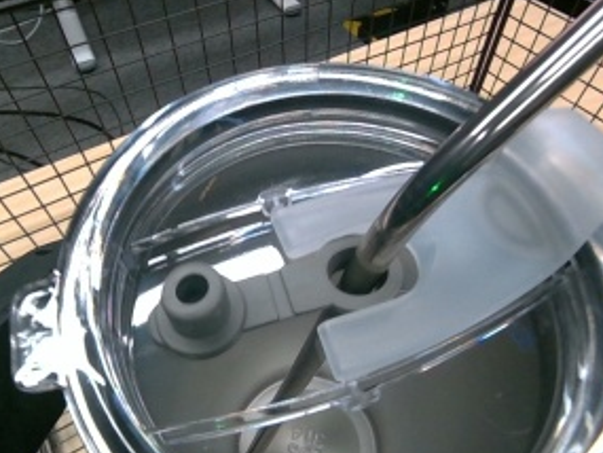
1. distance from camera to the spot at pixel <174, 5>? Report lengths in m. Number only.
1.74
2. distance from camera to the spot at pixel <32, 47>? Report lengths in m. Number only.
1.54
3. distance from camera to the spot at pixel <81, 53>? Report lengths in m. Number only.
1.47
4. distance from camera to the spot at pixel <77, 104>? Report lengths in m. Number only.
1.37
